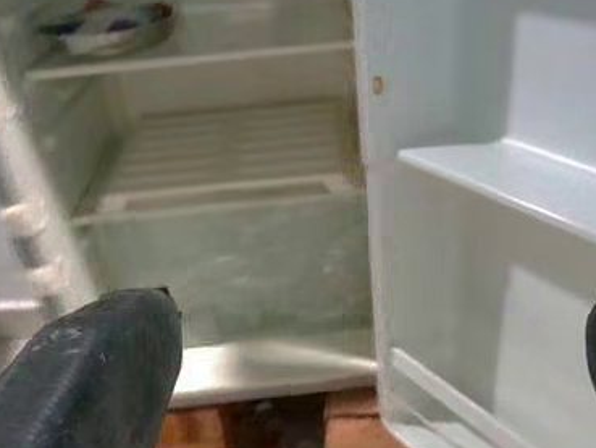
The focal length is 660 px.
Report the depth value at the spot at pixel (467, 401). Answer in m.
Around 0.587 m.

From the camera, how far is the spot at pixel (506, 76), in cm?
About 48.1 cm.

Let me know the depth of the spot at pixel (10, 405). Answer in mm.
Close to 65 mm.

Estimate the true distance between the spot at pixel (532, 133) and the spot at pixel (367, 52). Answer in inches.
The distance is about 5.3 in.

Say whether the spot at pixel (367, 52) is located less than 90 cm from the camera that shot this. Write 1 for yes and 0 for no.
1

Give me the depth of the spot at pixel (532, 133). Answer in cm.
I'd say 48.1 cm.

